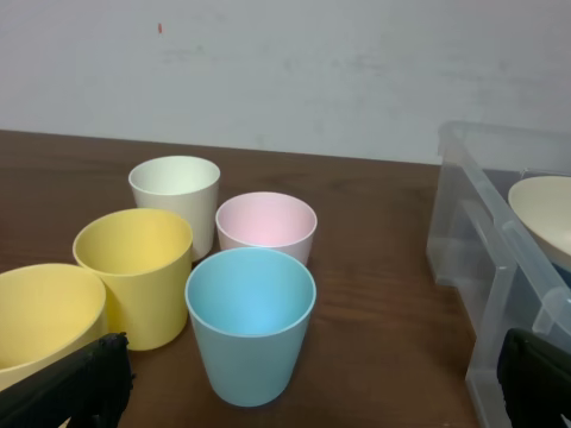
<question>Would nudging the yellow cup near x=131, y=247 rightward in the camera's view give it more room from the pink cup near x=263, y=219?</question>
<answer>no</answer>
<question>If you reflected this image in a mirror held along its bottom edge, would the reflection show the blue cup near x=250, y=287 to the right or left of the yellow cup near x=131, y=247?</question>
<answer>right</answer>
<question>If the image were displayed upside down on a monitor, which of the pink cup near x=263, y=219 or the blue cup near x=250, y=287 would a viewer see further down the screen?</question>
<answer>the pink cup</answer>
